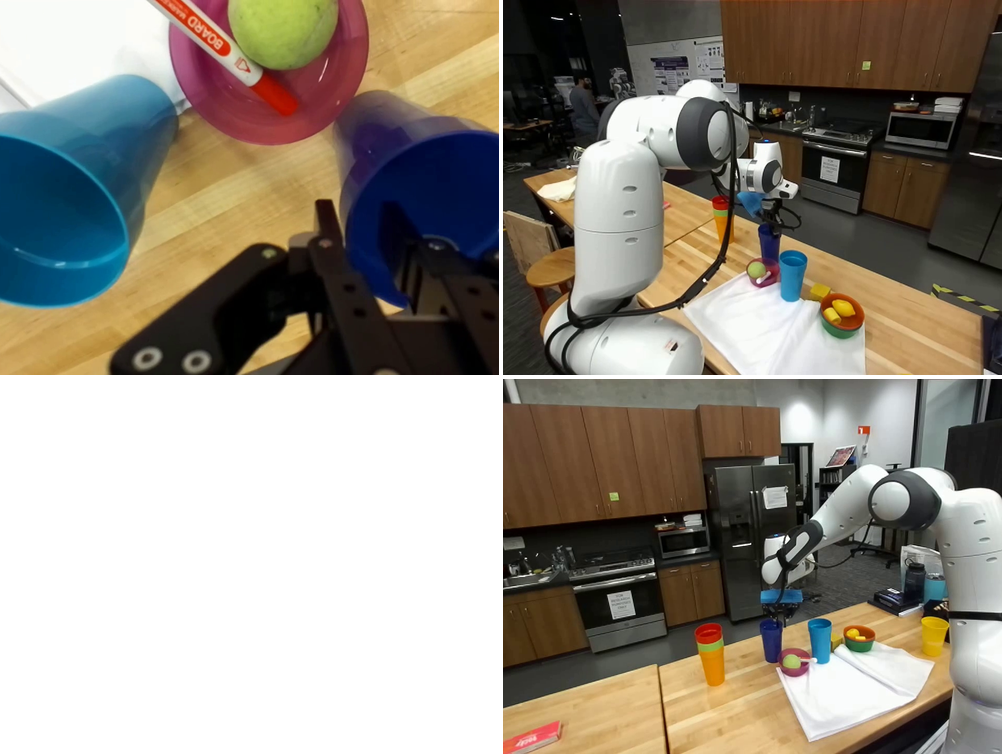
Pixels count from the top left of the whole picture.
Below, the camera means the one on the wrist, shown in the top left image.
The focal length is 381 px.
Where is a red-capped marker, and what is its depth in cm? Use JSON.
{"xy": [209, 36], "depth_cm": 21.8}
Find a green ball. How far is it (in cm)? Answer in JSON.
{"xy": [283, 31], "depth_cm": 20.4}
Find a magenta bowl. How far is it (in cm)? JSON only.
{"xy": [266, 127], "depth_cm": 25.9}
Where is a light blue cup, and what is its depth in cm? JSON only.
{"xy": [111, 125], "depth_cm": 19.1}
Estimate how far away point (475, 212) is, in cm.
19.5
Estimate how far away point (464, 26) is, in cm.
26.5
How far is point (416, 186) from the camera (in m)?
0.206
